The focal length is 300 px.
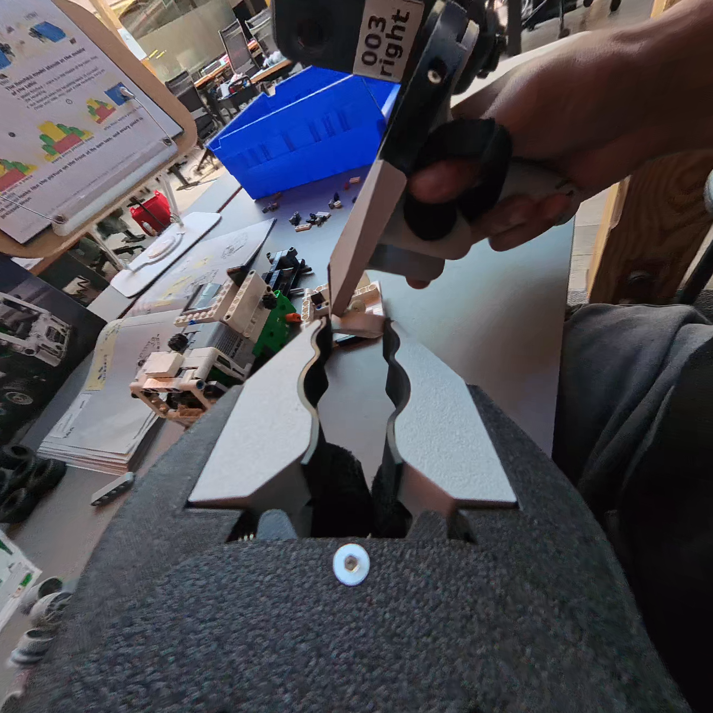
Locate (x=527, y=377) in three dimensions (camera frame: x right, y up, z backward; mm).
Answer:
(101, -12, -177)

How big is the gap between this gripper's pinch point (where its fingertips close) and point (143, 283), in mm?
530

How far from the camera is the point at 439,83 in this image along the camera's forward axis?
0.383ft

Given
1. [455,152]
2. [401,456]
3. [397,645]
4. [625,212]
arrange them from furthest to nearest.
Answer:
1. [625,212]
2. [455,152]
3. [401,456]
4. [397,645]

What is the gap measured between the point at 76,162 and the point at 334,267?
1.721 feet

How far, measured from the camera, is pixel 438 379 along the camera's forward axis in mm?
99

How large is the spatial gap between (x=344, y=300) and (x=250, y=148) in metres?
0.467

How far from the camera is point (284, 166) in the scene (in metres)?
0.475

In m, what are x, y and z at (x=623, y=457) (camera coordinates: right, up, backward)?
(0.215, -0.081, -0.241)

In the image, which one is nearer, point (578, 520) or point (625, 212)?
point (578, 520)

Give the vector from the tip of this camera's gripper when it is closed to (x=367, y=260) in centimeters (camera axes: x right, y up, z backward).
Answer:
(0.5, 2.7, 2.3)

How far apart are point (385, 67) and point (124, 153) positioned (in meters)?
0.466

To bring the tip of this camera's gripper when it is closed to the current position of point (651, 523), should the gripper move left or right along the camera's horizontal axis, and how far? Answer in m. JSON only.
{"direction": "right", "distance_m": 0.175}

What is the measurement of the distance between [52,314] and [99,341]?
105 mm

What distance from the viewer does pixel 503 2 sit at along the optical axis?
2634 mm

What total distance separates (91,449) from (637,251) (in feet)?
3.639

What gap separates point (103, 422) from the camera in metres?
0.318

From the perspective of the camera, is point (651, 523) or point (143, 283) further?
point (143, 283)

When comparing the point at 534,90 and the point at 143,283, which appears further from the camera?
the point at 143,283

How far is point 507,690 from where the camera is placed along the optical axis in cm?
3.8

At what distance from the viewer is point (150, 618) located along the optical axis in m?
0.044

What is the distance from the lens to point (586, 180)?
0.162 metres

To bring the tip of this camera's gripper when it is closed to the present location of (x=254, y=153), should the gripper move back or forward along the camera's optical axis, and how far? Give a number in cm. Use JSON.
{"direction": "forward", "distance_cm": 31.3}

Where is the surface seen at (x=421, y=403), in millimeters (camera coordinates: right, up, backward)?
(19, -14, -88)

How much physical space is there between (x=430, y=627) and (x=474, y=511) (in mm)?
24

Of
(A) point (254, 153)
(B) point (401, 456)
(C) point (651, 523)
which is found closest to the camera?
(B) point (401, 456)

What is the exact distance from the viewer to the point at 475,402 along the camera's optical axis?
0.089 meters
